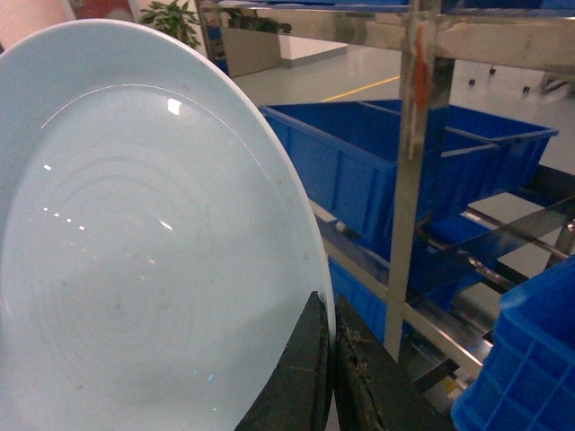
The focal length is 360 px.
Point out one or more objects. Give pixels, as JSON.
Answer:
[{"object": "blue tray", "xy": [310, 154]}]

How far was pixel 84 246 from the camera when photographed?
138 millimetres

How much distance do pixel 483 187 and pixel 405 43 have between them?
58.1cm

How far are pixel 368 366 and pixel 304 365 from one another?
13 millimetres

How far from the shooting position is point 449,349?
0.522m

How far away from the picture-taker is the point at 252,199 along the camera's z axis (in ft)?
0.350

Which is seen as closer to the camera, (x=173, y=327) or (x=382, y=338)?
(x=173, y=327)

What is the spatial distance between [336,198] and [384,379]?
2.293 feet

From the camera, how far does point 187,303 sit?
123mm

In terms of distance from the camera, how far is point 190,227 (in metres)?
0.121

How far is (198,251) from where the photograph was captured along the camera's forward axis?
121 millimetres

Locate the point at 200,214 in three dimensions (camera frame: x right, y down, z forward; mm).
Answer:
(-30, -4, 119)

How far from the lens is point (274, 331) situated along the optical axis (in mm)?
105

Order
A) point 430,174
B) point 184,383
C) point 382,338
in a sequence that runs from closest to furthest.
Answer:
1. point 184,383
2. point 430,174
3. point 382,338

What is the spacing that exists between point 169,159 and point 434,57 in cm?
36.6

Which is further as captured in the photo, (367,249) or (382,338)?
(382,338)

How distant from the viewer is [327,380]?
8.4cm

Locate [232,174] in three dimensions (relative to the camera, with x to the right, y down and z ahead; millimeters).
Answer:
(-18, -15, 111)
